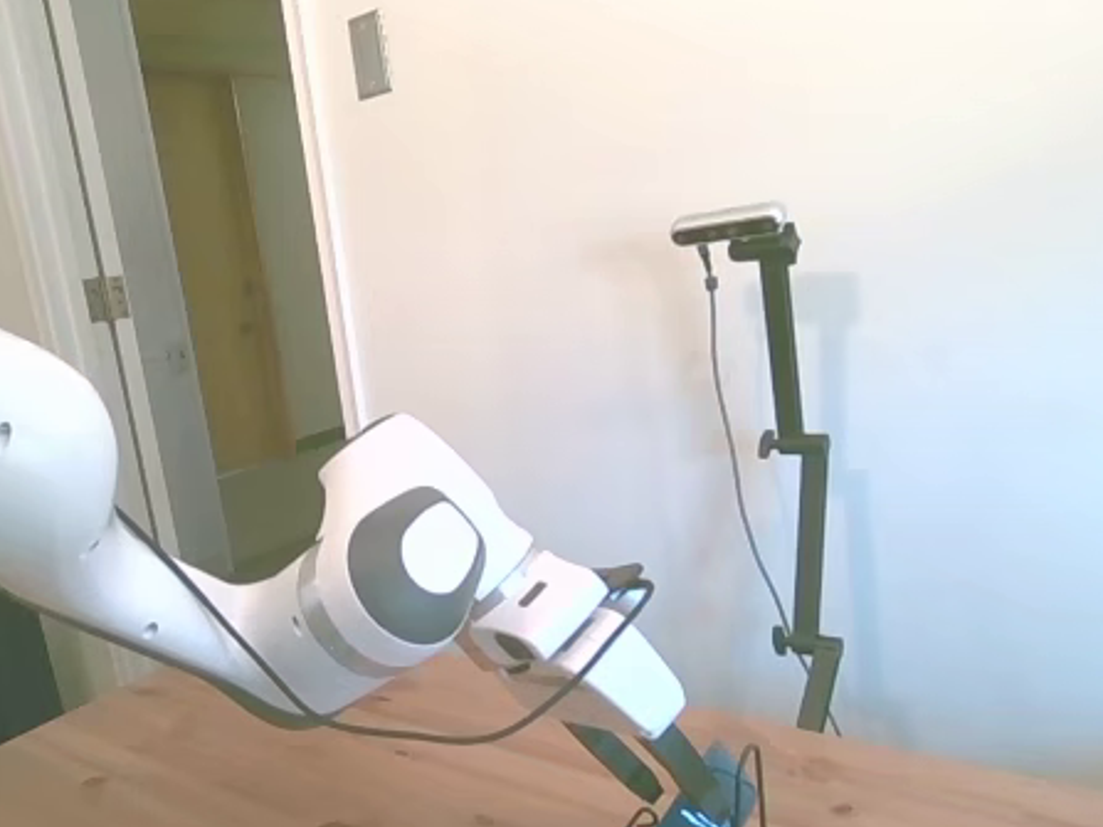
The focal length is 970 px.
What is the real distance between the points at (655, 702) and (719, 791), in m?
0.109
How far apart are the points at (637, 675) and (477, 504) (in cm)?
14.5
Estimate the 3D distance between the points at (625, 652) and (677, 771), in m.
0.103
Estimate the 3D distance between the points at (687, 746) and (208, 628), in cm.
31.4
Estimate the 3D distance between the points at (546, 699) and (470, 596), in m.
0.164
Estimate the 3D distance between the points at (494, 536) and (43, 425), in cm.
29.7
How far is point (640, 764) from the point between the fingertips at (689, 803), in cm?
4.9
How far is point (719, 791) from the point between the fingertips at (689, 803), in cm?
5.3
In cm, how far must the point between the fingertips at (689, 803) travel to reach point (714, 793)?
5.4
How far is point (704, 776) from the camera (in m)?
0.634
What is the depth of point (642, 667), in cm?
58.1
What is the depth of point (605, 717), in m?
0.618
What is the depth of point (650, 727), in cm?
57.8
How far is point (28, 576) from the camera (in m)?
0.478
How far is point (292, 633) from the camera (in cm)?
57.4
